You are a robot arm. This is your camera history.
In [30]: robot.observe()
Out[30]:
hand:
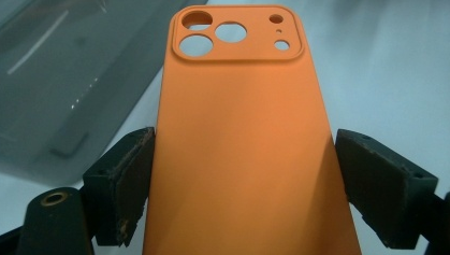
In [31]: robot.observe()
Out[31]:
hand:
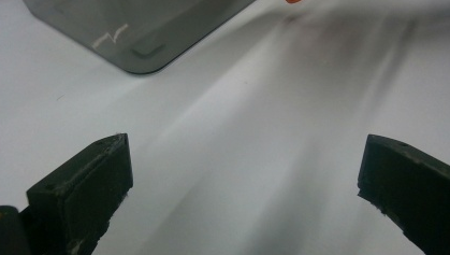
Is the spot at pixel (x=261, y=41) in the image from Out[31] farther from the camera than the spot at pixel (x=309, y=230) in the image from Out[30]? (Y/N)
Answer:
Y.
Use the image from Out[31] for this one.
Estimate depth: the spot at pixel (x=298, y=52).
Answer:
~0.199 m.
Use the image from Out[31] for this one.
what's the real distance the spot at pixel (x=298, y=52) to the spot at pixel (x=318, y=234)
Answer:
~0.144 m.
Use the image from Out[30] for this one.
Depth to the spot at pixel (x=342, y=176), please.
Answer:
~0.084 m.
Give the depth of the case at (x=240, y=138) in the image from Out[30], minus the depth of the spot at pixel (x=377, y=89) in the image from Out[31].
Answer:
-0.089 m.
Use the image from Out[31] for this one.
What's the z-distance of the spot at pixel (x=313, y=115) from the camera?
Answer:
~0.161 m.
